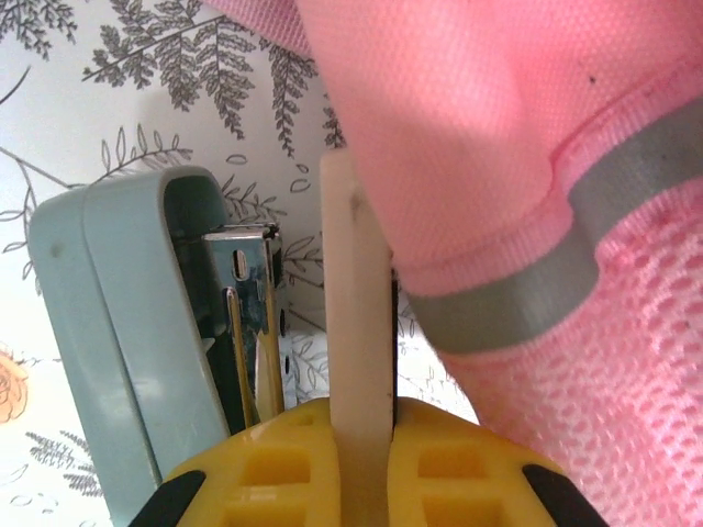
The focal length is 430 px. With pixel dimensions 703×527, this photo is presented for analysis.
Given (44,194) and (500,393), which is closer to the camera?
(500,393)

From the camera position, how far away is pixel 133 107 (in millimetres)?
105

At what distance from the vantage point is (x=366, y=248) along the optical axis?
68 mm

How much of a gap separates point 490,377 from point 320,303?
0.06 m

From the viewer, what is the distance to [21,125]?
0.350 feet

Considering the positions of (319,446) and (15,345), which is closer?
(319,446)

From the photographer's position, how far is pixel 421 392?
120 mm

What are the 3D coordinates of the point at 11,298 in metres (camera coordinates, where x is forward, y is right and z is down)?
(0.117, -0.095, 0.009)

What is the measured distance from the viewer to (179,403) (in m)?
0.08

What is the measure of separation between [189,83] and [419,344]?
8.8 centimetres

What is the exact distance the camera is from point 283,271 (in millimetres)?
113

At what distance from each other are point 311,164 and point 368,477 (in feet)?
0.23

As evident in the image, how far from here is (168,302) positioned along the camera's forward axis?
77 millimetres

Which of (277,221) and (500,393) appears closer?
(500,393)

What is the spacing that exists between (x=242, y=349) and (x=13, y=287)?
0.08 metres

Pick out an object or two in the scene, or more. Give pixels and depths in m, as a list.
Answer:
- cream flat strip [357, 329]: 0.071 m
- pale teal stapler [132, 329]: 0.080 m

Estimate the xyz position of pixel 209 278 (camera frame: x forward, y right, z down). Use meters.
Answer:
(0.088, -0.030, 0.003)

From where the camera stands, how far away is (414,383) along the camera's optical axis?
0.12m
